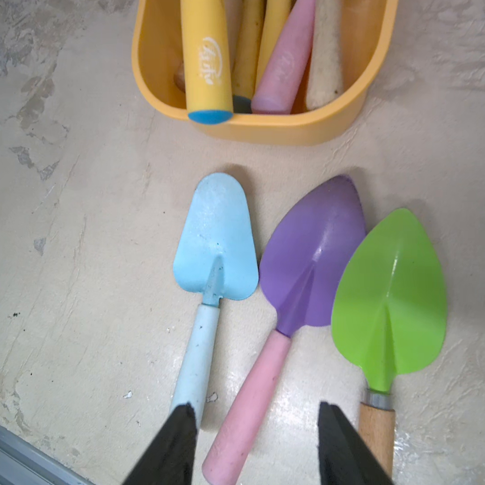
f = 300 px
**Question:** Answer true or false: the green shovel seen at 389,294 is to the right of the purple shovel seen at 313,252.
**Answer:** True.

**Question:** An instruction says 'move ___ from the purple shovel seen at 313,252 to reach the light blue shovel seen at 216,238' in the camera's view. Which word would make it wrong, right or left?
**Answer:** Right.

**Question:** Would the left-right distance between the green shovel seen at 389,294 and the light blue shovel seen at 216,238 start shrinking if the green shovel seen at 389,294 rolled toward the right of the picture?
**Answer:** No.

